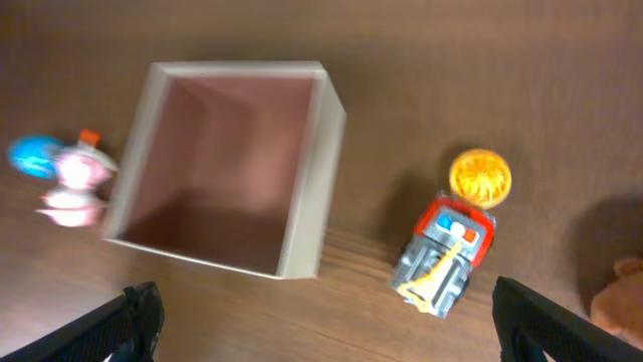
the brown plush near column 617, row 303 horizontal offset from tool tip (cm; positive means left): -22.8
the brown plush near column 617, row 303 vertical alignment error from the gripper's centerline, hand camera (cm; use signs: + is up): -11.7
